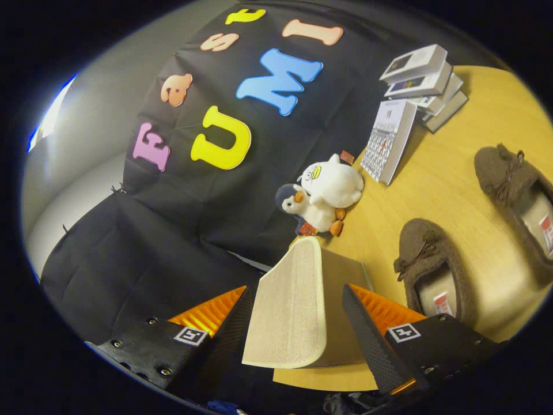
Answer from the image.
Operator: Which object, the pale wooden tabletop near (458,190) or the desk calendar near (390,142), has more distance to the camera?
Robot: the desk calendar
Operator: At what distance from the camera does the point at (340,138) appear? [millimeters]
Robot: 755 millimeters
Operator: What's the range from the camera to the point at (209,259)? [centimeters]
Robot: 103.9 centimeters
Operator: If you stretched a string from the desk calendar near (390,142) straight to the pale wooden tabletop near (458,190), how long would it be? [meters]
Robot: 0.224 meters
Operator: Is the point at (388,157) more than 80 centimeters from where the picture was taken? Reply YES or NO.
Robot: NO
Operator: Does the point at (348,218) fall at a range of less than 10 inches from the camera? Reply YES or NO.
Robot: NO
